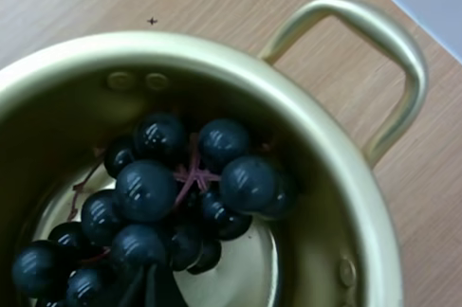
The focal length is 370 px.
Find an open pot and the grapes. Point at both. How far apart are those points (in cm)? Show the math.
Open pot: at (170, 41), depth ≈ 12.4 cm
Grapes: at (160, 192), depth ≈ 11.9 cm
Offset across the image ≈ 5.1 cm
Depth offset = 12.4 - 11.9 = 0.5 cm
Straight-line distance = √(offset across the image² + depth offset²) = √(5.1² + 0.5²) = 5.1 cm
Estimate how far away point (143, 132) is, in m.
0.132
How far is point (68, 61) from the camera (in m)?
0.125
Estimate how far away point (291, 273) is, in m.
0.163
